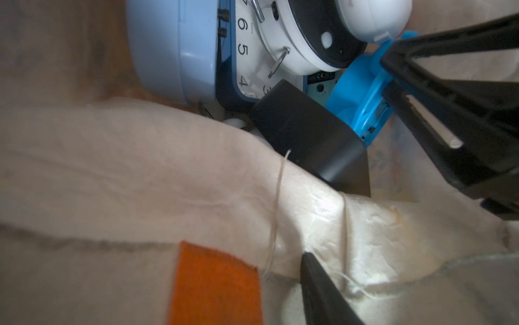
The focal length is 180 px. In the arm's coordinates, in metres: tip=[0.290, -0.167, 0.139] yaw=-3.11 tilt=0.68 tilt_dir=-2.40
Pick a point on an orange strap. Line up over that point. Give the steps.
Orange strap: pixel (213, 281)
Going straight down, the gripper lands at: (262, 264)
Offset right in the image ≈ -0.029 m
Offset up in the image ≈ 0.009 m, after correcting for the viewing angle (in raw pixels, the point is below the landing spot)
Image right, in the arm's axes = (cos(yaw), sin(yaw)) = (cos(-3.11), sin(-3.11)) = (-1.000, -0.032)
Image up, in the arm's axes = (-sin(yaw), cos(yaw)) = (0.032, -1.000)
Move = offset right × image right + offset up × image up = -0.029 × (-1.000, -0.032) + 0.009 × (0.032, -1.000) = (0.029, -0.008) m
New position = tip + move = (0.290, -0.167) + (0.029, -0.008) = (0.319, -0.175) m
Length of the move = √(0.029² + (-0.008)²) = 0.030 m
Already lined up (within 0.02 m)? 0.030 ≥ 0.02, so no
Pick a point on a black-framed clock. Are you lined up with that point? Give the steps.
Black-framed clock: pixel (247, 56)
Going straight down, the gripper lands at: (262, 264)
Offset right in the image ≈ 0.037 m, after correcting for the viewing angle (in raw pixels, the point is left of the landing spot)
Offset up in the image ≈ 0.144 m
Image right, in the arm's axes = (cos(yaw), sin(yaw)) = (cos(-3.11), sin(-3.11)) = (-1.000, -0.032)
Image up, in the arm's axes = (-sin(yaw), cos(yaw)) = (0.032, -1.000)
Move = offset right × image right + offset up × image up = 0.037 × (-1.000, -0.032) + 0.144 × (0.032, -1.000) = (-0.032, -0.145) m
New position = tip + move = (0.290, -0.167) + (-0.032, -0.145) = (0.258, -0.312) m
Length of the move = √((-0.032)² + (-0.145)²) = 0.148 m
Lined up (within 0.02 m)? 0.148 ≥ 0.02, so no
